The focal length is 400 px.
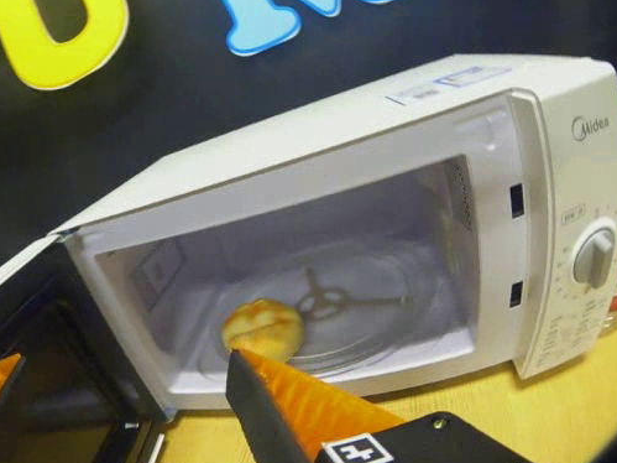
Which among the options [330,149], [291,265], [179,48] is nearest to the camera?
[330,149]

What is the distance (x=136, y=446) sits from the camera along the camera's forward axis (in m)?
0.24

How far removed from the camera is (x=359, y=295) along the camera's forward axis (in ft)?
1.25

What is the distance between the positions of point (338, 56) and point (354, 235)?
27.3 centimetres

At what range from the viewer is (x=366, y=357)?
0.31 metres

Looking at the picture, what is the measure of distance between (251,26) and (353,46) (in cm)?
14.6

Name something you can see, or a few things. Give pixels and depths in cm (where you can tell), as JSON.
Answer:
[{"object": "table", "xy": [500, 407]}, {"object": "bun", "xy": [265, 329], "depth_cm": 30.9}]

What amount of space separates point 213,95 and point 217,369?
43.2 centimetres

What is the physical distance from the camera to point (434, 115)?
0.644 feet

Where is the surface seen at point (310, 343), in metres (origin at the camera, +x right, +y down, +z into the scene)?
(0.008, 0.104, 0.329)

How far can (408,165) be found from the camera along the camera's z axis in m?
0.21

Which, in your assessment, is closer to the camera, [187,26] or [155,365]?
[155,365]

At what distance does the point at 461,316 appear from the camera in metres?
0.31

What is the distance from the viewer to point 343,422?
10.3 cm

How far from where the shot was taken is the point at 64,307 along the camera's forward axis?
0.686ft

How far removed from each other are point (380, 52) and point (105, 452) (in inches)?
22.99

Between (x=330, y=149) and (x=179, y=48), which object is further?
(x=179, y=48)

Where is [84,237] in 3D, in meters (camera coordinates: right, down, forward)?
(-0.136, 0.005, 0.222)
